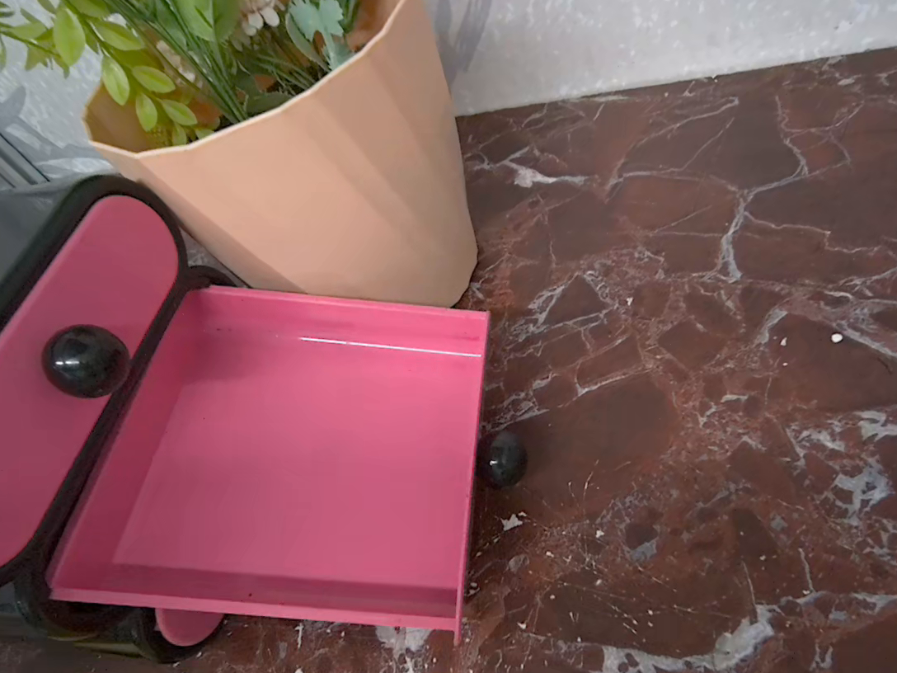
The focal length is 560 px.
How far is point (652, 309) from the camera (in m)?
0.379
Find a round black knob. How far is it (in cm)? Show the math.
Location: (84, 361)
Edge pixels: (85, 325), (85, 398)
Apparent size = 398 - 325 = 73 px
Real size ≈ 3.0 cm
Depth = focal length * real size / apparent size = 560 * 3.0 / 73 = 23.0 cm
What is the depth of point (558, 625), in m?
0.290
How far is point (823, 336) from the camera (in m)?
0.338
